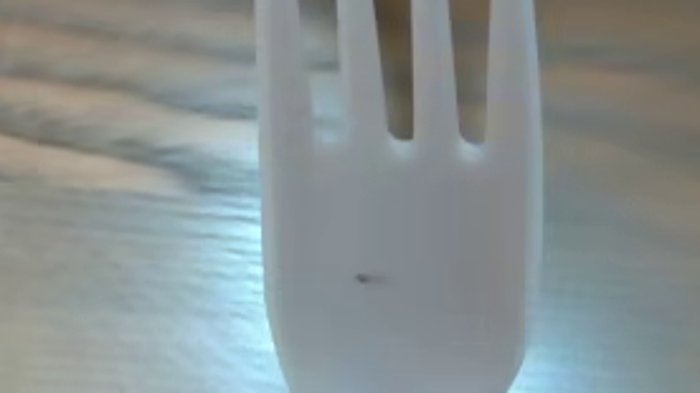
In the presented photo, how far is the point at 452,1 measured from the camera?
0.160m

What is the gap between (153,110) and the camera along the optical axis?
0.170 m

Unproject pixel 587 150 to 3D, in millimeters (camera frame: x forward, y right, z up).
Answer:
(171, 49, 9)

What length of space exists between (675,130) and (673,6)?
1.00 inches

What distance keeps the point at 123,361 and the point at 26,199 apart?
44 millimetres

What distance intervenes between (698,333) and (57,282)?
0.480ft

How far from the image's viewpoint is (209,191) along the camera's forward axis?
176mm

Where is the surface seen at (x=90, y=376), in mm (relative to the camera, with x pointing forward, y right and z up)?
(194, -61, -43)

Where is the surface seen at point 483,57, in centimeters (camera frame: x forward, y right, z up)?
(16.4, 2.6, 2.7)

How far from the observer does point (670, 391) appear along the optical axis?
0.191 metres

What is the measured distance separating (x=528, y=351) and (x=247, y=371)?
0.216 feet

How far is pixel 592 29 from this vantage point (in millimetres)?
162

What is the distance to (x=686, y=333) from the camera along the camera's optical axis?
0.186 metres

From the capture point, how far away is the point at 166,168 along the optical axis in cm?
17.5

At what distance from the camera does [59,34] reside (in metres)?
0.165

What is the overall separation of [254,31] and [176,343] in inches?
2.95

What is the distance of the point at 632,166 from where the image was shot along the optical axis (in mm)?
172
